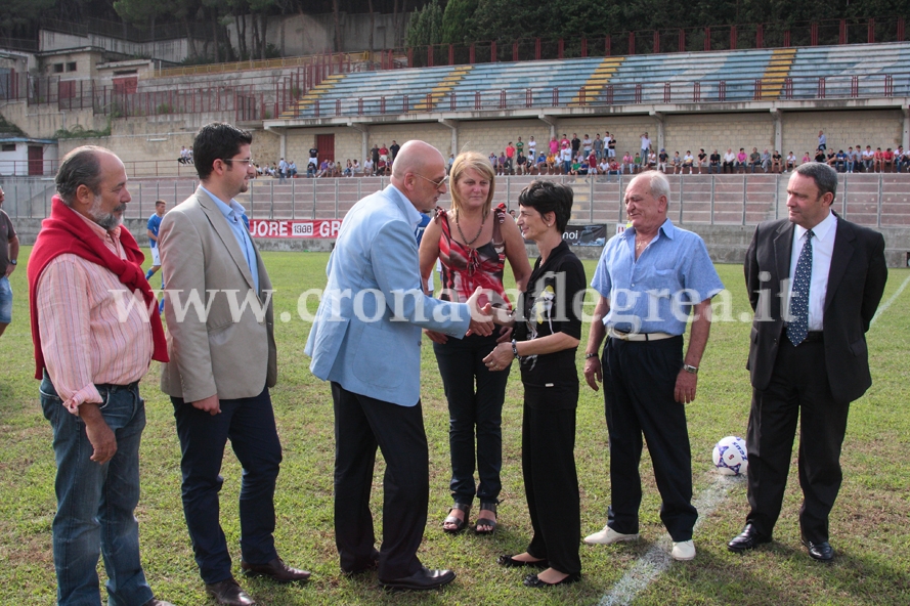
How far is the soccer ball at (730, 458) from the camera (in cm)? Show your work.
Opposite edges: (730, 435), (730, 475)
Physical size ≈ 27.0 cm
Size in the image = 475 - 435 = 40 px
Focal length ≈ 810 px
Distance from the camera = focal length · physical size / size in the image = 810 · 27.0 / 40 = 546.8 cm
